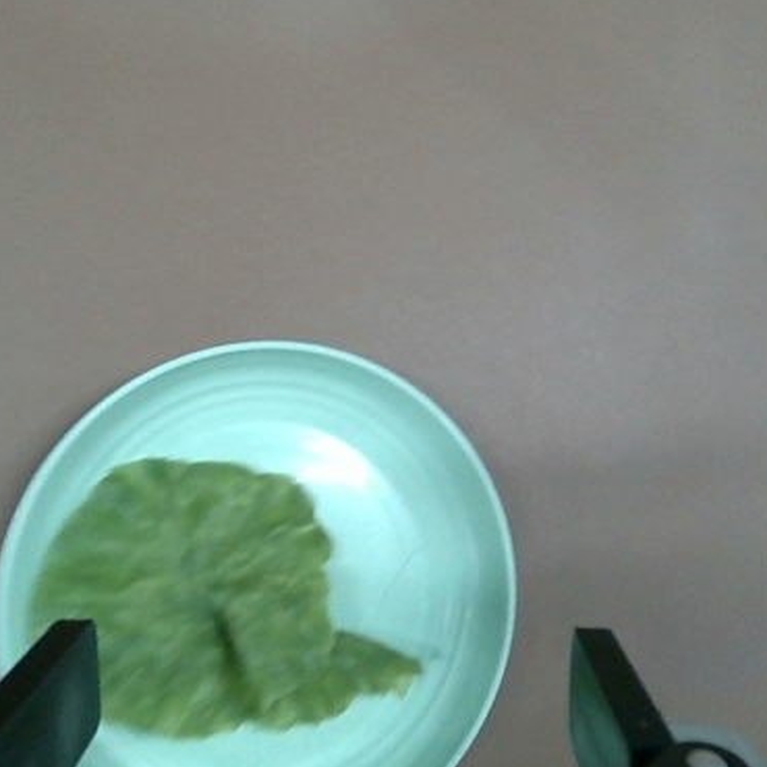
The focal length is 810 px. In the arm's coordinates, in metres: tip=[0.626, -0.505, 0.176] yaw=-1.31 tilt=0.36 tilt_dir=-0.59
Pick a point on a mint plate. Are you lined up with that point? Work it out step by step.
Mint plate: pixel (440, 477)
Spot straight below the gripper: (252, 579)
Offset right in the picture ≈ 0.076 m
Offset up in the picture ≈ 0.038 m
Picture right, in the arm's axes = (cos(yaw), sin(yaw)) = (cos(-1.31), sin(-1.31)) = (0.258, -0.966)
Picture up, in the arm's axes = (-sin(yaw), cos(yaw)) = (0.966, 0.258)
Move = offset right × picture right + offset up × picture up = 0.076 × (0.258, -0.966) + 0.038 × (0.966, 0.258) = (0.056, -0.064) m
Target = tip + move = (0.626, -0.505) + (0.056, -0.064) = (0.682, -0.569) m
Distance to move = √(0.056² + (-0.064)²) = 0.085 m
Lined up (within 0.02 m)? 0.085 ≥ 0.02, so no
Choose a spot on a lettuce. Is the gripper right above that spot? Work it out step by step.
Lettuce: pixel (206, 602)
Spot straight below the gripper: (252, 579)
Offset right in the picture ≈ -0.018 m
Offset up in the picture ≈ -0.008 m
Picture right, in the arm's axes = (cos(yaw), sin(yaw)) = (cos(-1.31), sin(-1.31)) = (0.258, -0.966)
Picture up, in the arm's axes = (-sin(yaw), cos(yaw)) = (0.966, 0.258)
Move = offset right × picture right + offset up × picture up = -0.018 × (0.258, -0.966) + (-0.008) × (0.966, 0.258) = (-0.012, 0.015) m
Target = tip + move = (0.626, -0.505) + (-0.012, 0.015) = (0.614, -0.490) m
Distance to move = √((-0.012)² + 0.015²) = 0.019 m
Lined up (within 0.02 m)? 0.019 < 0.02, so yes
